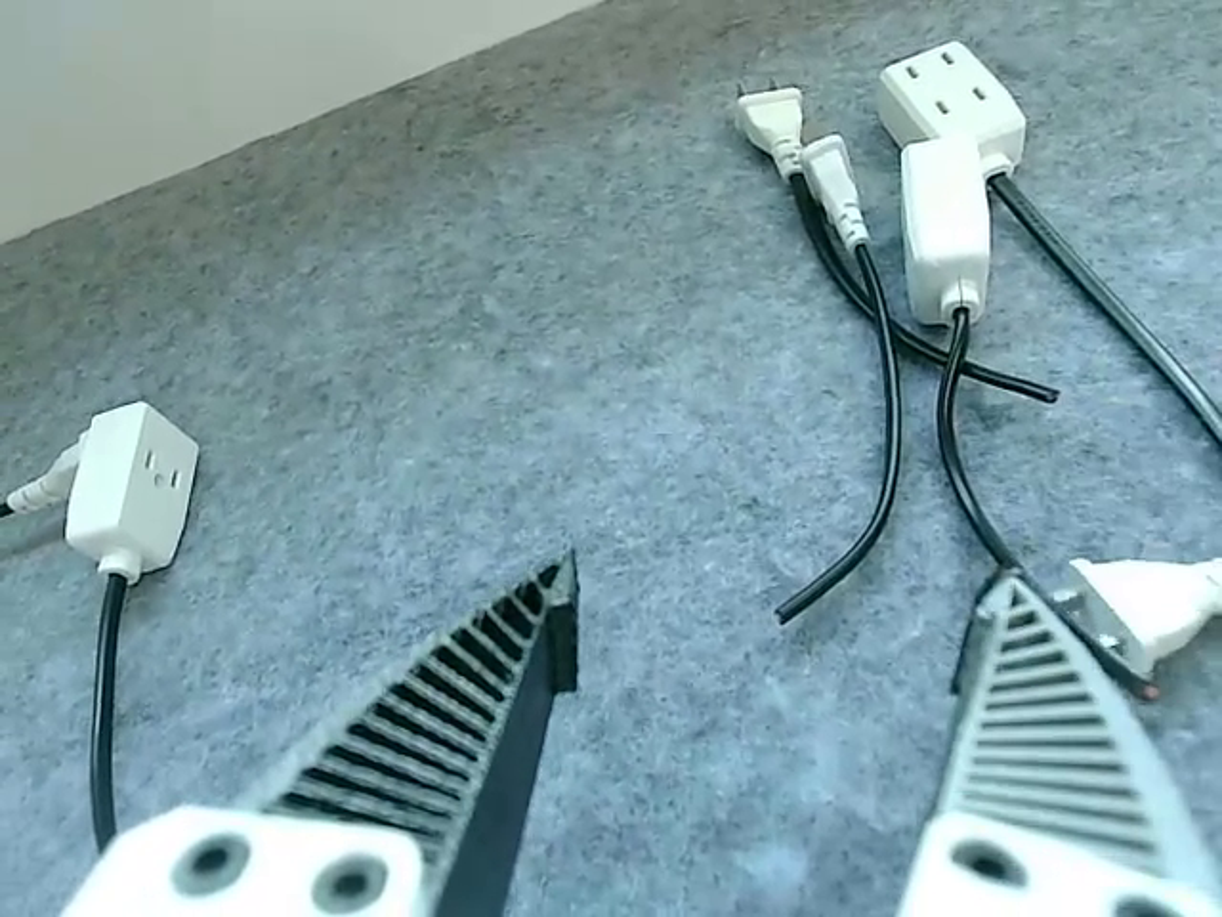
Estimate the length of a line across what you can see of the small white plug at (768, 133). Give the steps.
Physical size ≈ 2.0 cm
Edges: (745, 133), (800, 133)
Size in the image = 800 − 745 = 55 px
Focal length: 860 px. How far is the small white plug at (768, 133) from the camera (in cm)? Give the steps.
Distance = focal length × physical size ÷ size in the image = 860 × 2.0 ÷ 55 = 31.3 cm
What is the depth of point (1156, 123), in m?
0.268
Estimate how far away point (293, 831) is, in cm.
7.7
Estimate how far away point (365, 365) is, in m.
0.300
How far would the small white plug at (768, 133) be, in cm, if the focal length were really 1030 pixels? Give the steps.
Distance = focal length × physical size ÷ size in the image = 1030 × 2.0 ÷ 55 = 37.5 cm
